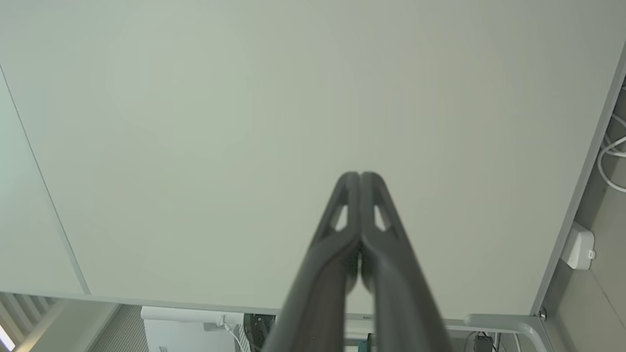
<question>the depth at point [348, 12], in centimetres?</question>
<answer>61.2 cm</answer>
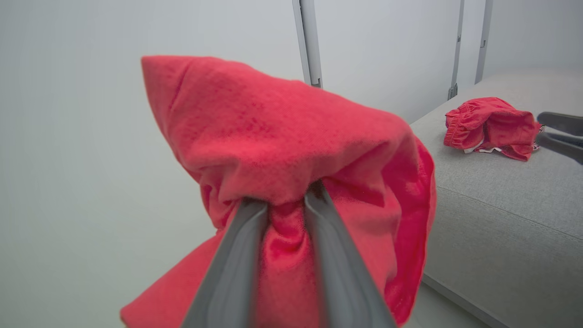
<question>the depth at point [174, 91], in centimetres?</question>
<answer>9.7 cm</answer>
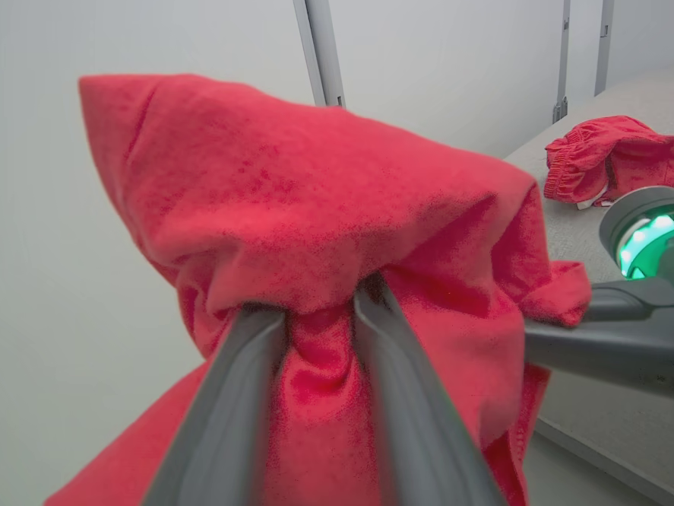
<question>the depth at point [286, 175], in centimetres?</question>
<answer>8.6 cm</answer>
